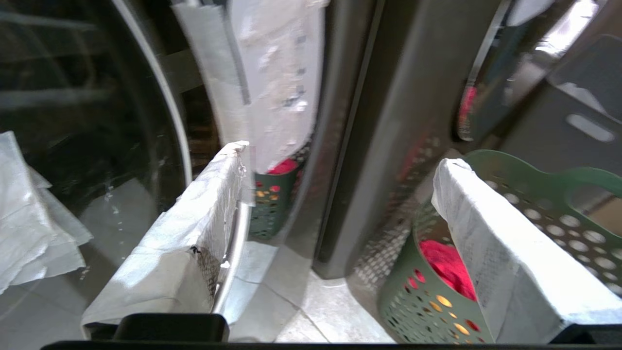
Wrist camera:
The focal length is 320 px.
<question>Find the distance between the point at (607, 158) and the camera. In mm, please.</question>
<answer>About 635 mm.</answer>
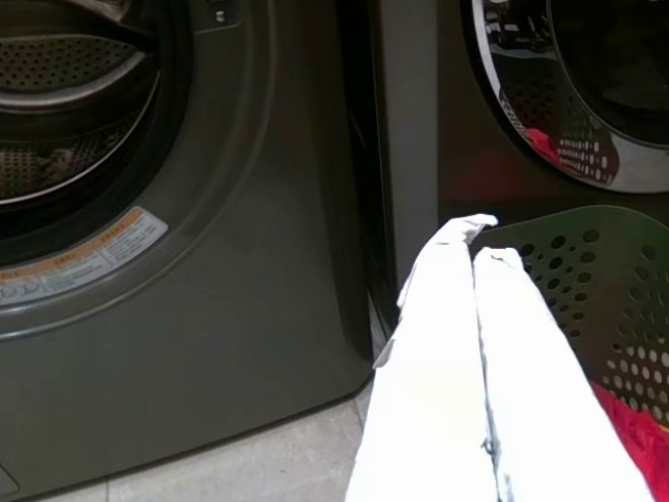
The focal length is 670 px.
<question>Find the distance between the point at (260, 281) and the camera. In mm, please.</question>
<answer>About 735 mm.</answer>
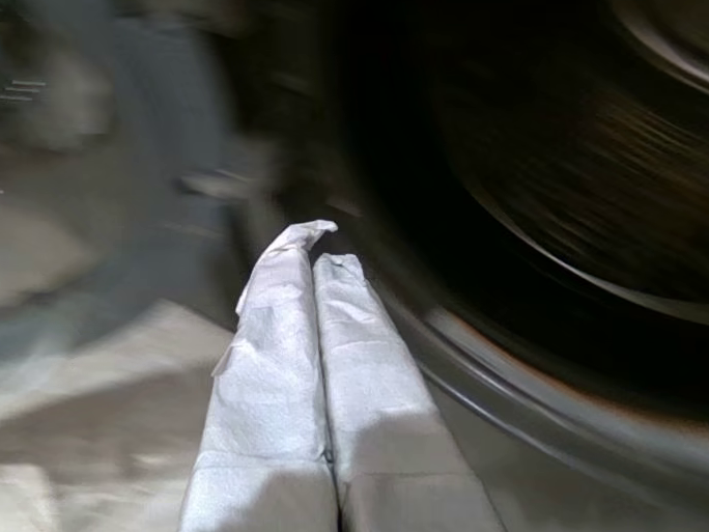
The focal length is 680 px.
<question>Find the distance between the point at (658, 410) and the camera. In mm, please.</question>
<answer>About 543 mm.</answer>
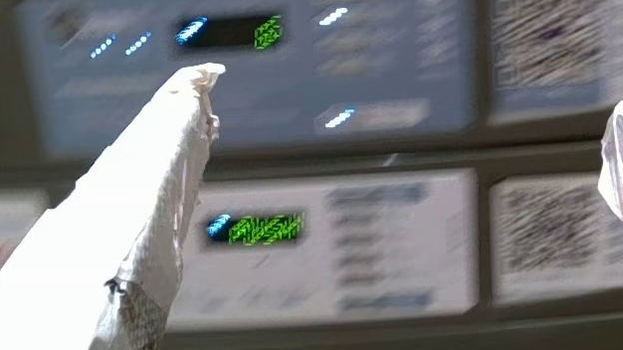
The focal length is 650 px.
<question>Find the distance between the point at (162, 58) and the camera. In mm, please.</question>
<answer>About 461 mm.</answer>
